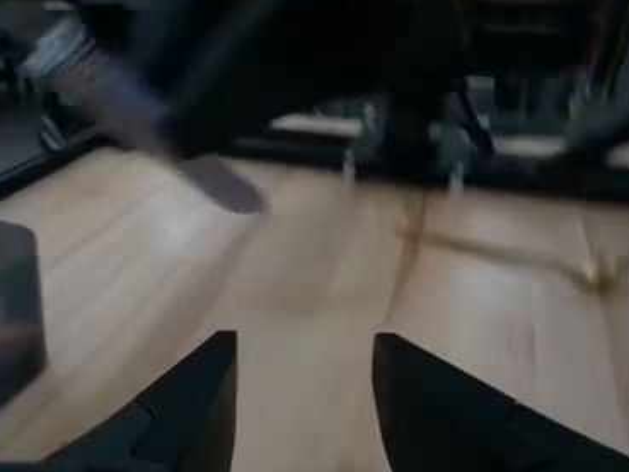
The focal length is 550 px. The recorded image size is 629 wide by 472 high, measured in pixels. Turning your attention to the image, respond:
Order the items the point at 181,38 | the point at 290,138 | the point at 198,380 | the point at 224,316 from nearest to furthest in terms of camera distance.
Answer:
the point at 198,380 < the point at 181,38 < the point at 224,316 < the point at 290,138

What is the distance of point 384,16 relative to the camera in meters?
0.17

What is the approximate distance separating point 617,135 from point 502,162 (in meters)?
0.10

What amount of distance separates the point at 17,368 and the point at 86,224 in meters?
0.21

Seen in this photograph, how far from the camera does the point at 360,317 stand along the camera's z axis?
1.216ft

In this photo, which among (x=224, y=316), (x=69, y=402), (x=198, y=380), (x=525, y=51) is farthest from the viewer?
(x=224, y=316)

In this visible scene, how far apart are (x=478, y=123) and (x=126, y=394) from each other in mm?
457

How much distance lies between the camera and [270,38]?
5.69 inches

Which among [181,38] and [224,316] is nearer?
[181,38]

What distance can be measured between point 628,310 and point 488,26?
0.28m

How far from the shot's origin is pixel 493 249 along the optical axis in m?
0.46

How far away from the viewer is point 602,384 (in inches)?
12.81

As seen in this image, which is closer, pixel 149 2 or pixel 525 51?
pixel 149 2

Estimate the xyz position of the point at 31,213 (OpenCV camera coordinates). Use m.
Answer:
(-0.264, -0.021, 0.493)

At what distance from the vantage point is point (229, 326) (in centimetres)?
35.6

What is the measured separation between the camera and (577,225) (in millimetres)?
510

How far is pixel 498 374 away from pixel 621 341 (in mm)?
93

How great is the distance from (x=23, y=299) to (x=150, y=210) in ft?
0.76

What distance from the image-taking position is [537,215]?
20.66 inches

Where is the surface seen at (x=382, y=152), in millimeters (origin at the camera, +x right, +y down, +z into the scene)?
(69, -86, 592)

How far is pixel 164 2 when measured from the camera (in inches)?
5.88

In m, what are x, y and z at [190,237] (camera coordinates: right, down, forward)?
(-0.106, 0.002, 0.463)

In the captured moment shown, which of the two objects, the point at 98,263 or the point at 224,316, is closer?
the point at 224,316
